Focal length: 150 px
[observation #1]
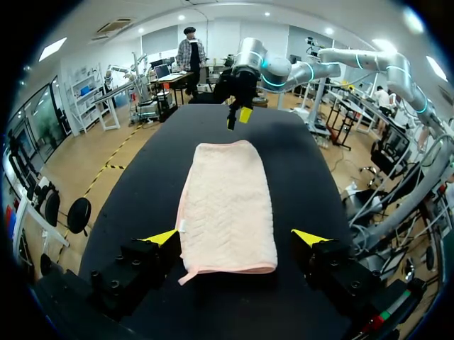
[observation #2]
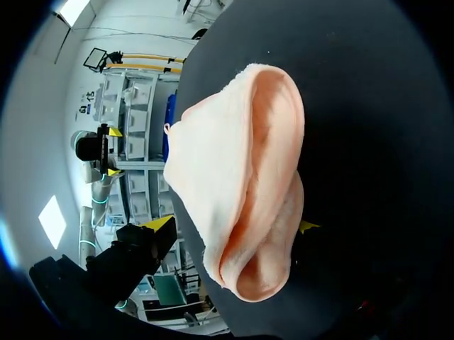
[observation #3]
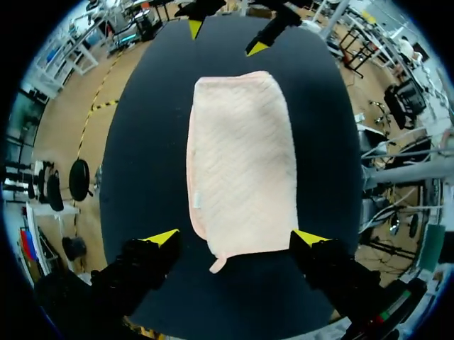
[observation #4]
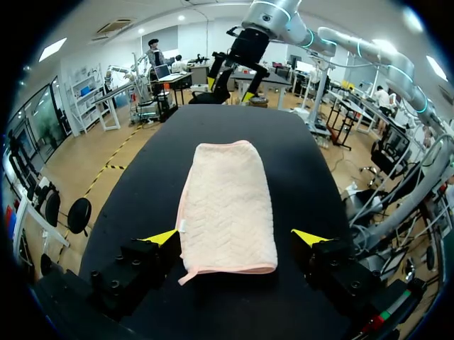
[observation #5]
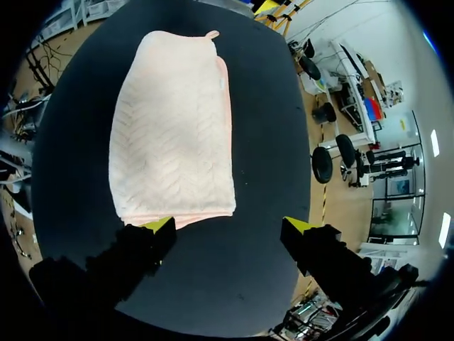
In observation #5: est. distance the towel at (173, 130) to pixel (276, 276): 15.2 inches
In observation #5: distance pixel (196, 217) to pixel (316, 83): 81.8 inches
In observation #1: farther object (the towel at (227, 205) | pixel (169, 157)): pixel (169, 157)
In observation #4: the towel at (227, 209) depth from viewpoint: 11.6 inches
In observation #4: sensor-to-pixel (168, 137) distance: 20.7 inches
